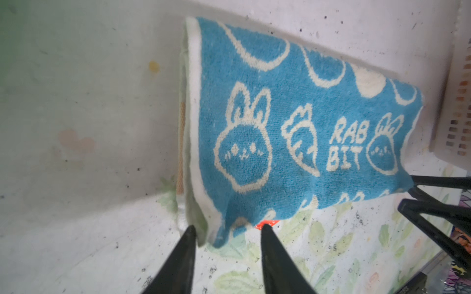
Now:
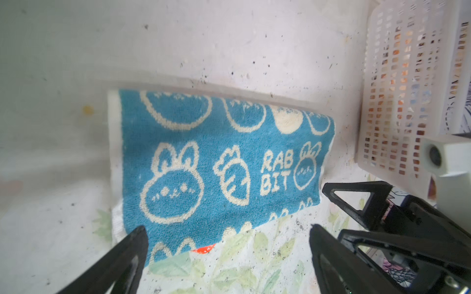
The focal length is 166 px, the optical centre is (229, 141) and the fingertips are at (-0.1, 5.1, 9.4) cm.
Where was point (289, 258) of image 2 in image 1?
[344, 255]
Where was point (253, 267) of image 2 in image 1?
[307, 259]
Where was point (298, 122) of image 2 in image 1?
[381, 85]
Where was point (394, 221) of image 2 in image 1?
out of view
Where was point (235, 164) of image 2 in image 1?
[304, 128]
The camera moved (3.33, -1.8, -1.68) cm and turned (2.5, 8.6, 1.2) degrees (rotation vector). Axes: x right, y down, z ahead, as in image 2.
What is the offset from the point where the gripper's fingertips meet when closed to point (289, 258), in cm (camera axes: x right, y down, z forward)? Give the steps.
Same point in image 1: (344, 255)
Lens distortion: small
Without the rotation = (344, 255) rotated by (-2.5, -8.6, -1.2) degrees = (315, 253)
Shift in x = 315 - 289 = 26 px
Pixels from centre = 315 - 229 = 86 px
Depth = (focal length * move right - pixels from centre * move ahead) / shift = (166 * 3.33 - 86 * (-1.68)) / 26 = (552.78 - (-144.48)) / 26 = 697.26 / 26 = 26.8 cm
Right of the camera ~ 9.6 cm
Down from the camera ~ 17.8 cm
From the fingertips = (right, down, depth) - fingertips = (9.6, 17.8, 26.8) - (-0.1, 5.1, 9.4) = (9.7, 12.7, 17.4) cm
Between the fingers? no
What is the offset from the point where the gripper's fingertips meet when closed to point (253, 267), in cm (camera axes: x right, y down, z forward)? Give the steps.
Same point in image 1: (307, 259)
Lens distortion: small
Without the rotation = (307, 259) rotated by (-2.5, -8.6, -1.2) degrees = (283, 262)
Shift in x = 283 - 253 = 30 px
Pixels from centre = 283 - 229 = 54 px
Depth = (focal length * move right - pixels from centre * move ahead) / shift = (166 * 3.33 - 54 * (-1.68)) / 30 = (552.78 - (-90.72)) / 30 = 643.5 / 30 = 21.4 cm
Right of the camera ~ 3.1 cm
Down from the camera ~ 15.3 cm
From the fingertips = (right, down, depth) - fingertips = (3.1, 15.3, 21.4) - (-0.1, 5.1, 9.4) = (3.2, 10.2, 12.0) cm
Between the fingers? no
